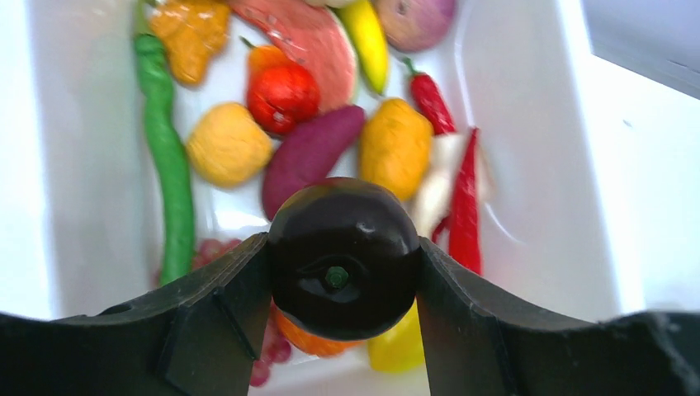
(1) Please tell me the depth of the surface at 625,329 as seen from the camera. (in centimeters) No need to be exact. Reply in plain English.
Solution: The camera sees the surface at 625,329 at a depth of 4 centimeters.
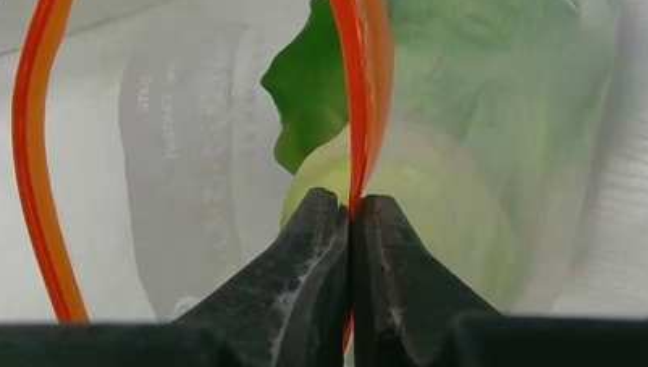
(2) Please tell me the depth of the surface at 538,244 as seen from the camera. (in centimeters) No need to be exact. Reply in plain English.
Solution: The camera sees the surface at 538,244 at a depth of 35 centimeters.
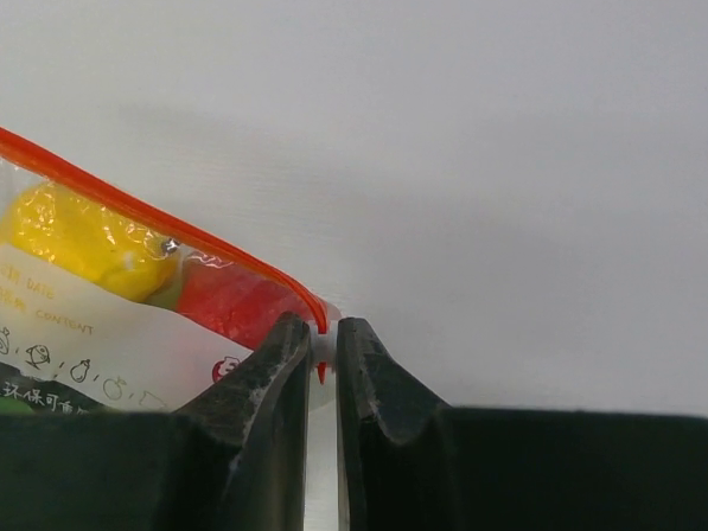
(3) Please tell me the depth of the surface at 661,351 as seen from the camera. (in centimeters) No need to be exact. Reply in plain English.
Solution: The camera sees the surface at 661,351 at a depth of 35 centimeters.
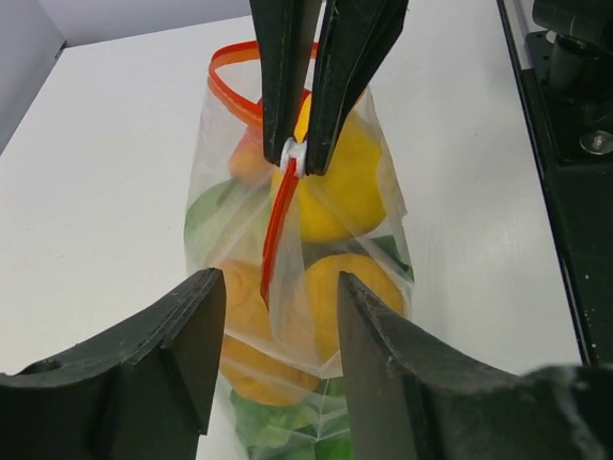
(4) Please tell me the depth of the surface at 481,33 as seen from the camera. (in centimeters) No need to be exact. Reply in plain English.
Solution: The camera sees the surface at 481,33 at a depth of 58 centimeters.
